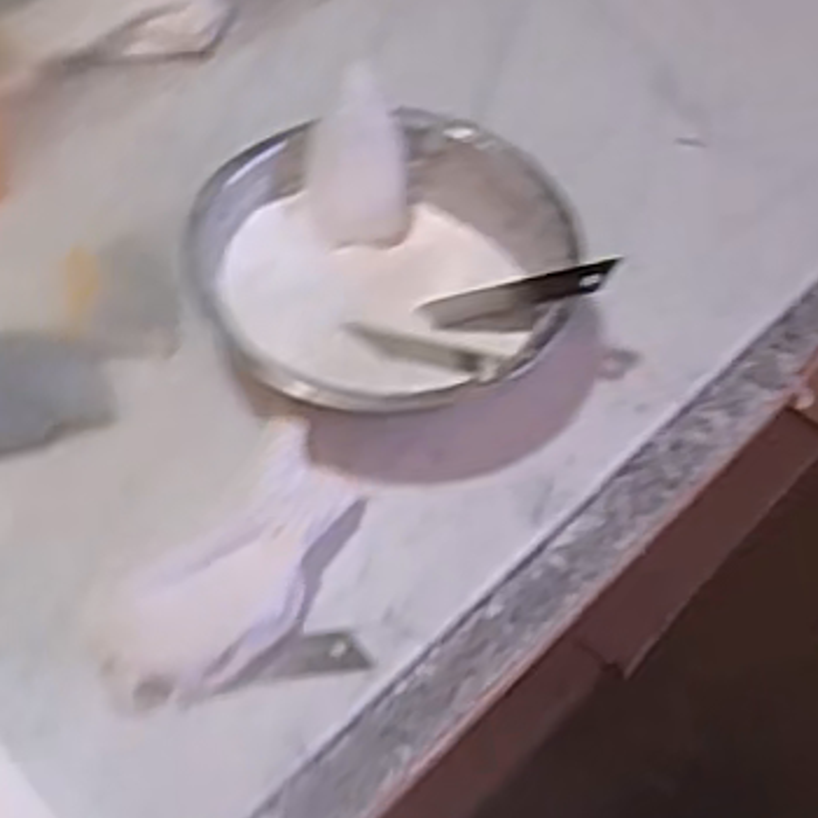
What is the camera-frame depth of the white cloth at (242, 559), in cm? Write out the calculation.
Opposite edges: (339, 475), (119, 700)
Actual size parallel to the image plane ≈ 12.0 cm
Size in pixels = √((339 − 119)² + (700 − 475)²) = 315 px
Focal length ≈ 1310 px
Distance from the camera = focal length × actual size ÷ size in pixels = 1310 × 12.0 ÷ 315 = 49.9 cm
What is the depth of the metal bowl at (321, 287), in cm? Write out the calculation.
Opposite edges: (181, 258), (584, 258)
Actual size parallel to the image plane ≈ 17.8 cm
Size in pixels = 584 − 181 = 403 px
Distance from the camera = focal length × actual size ÷ size in pixels = 1310 × 17.8 ÷ 403 = 57.9 cm
